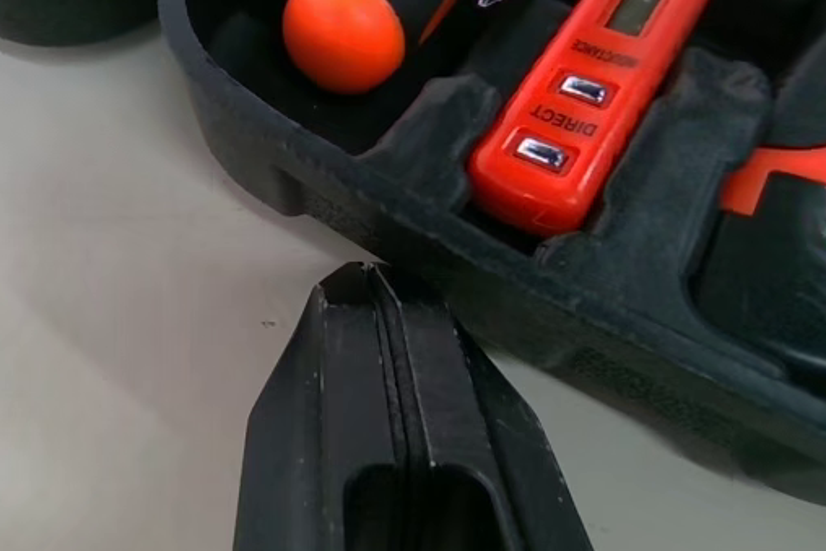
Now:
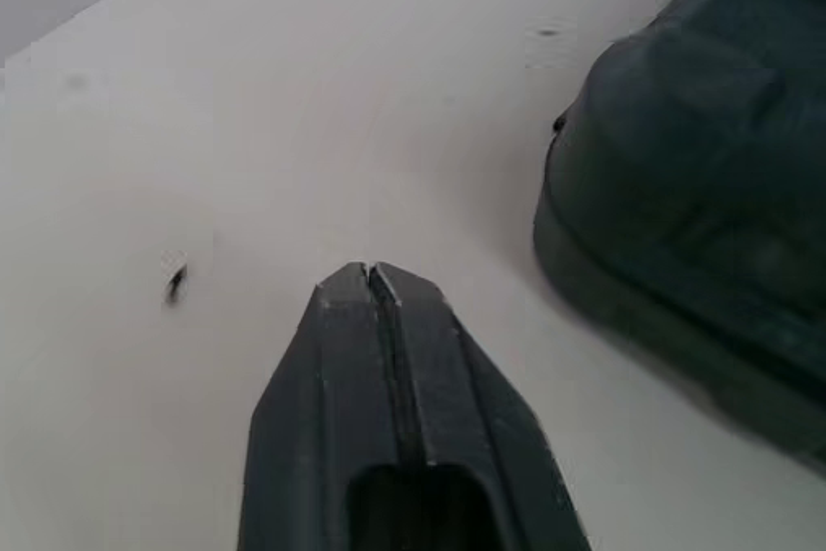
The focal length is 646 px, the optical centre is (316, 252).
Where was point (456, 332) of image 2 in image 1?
on the gripper
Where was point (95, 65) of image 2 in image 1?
out of view
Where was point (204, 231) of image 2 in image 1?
out of view
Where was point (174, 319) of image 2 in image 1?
out of view
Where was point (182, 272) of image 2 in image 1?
out of view
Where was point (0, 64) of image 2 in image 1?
out of view
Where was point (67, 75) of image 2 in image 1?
out of view
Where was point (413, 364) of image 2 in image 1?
on the gripper
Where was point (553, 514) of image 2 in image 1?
on the gripper
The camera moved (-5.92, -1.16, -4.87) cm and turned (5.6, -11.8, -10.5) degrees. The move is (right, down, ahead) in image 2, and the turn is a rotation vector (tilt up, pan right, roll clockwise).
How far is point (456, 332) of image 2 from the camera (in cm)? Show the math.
Same point in image 1: it moves with the camera, so can't triangulate
Depth ≈ 7.2 cm
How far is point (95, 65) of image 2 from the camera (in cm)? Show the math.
Same point in image 1: out of view, so can't triangulate
Depth ≈ 21.7 cm
